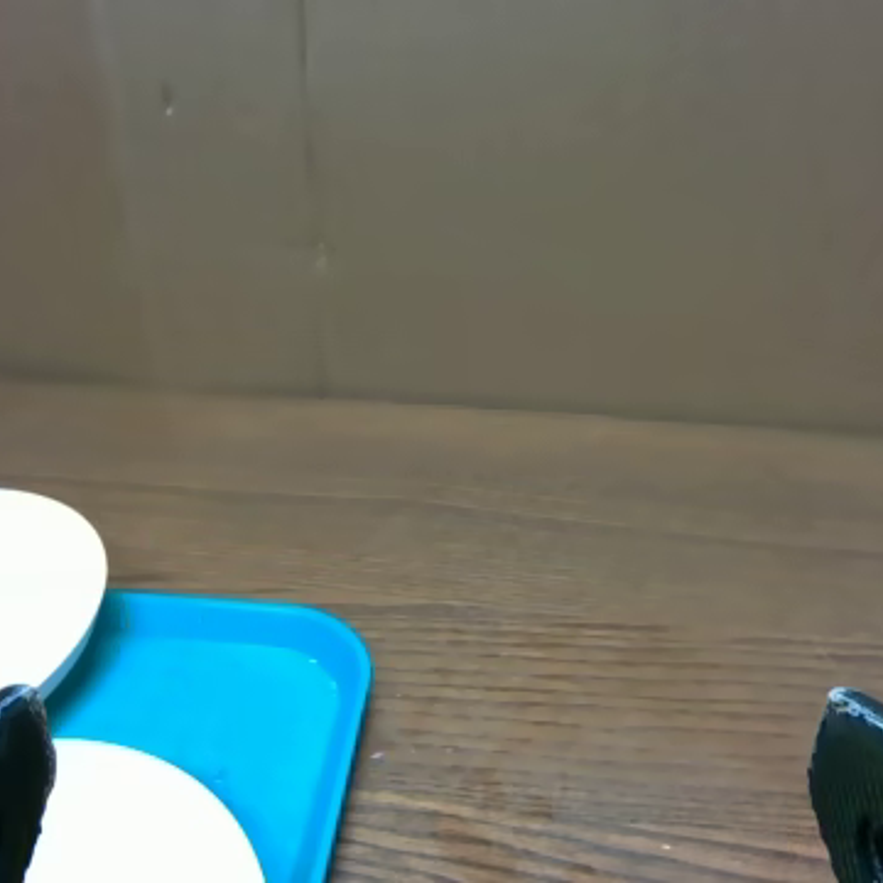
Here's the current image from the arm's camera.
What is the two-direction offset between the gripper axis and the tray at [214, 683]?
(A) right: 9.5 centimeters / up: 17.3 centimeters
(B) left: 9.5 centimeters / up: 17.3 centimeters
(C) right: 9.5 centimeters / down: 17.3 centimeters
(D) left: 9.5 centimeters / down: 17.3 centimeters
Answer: (D) left: 9.5 centimeters / down: 17.3 centimeters
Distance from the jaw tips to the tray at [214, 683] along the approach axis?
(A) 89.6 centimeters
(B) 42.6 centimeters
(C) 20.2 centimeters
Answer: (C) 20.2 centimeters
